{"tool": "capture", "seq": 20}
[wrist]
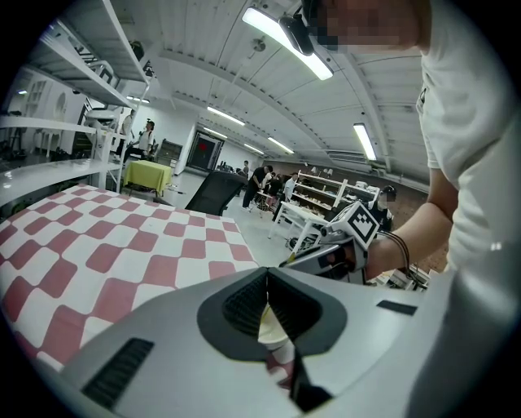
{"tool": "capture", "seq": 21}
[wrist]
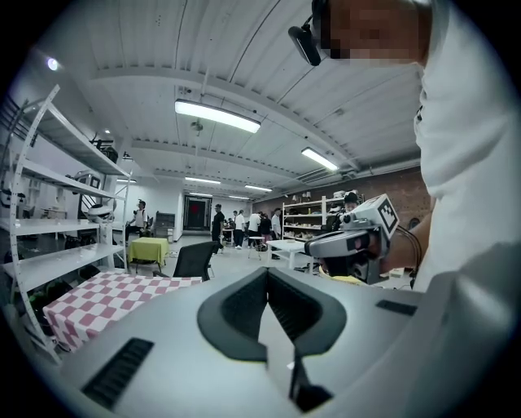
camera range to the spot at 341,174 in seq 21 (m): 3.2
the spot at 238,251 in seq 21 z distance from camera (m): 4.3
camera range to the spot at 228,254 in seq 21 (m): 3.8
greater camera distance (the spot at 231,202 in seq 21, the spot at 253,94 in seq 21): spot at 231,202 in seq 21
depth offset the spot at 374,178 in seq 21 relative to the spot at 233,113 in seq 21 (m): 1.3
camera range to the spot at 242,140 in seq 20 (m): 4.6
